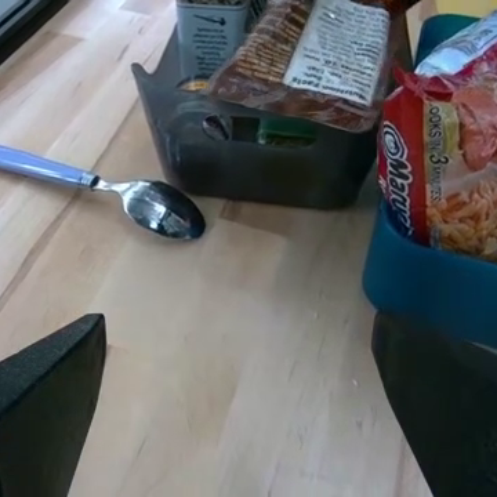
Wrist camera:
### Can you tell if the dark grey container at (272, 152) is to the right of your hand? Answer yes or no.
Yes.

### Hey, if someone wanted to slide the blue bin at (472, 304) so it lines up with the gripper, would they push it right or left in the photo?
left

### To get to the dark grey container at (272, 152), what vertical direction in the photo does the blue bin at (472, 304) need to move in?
up

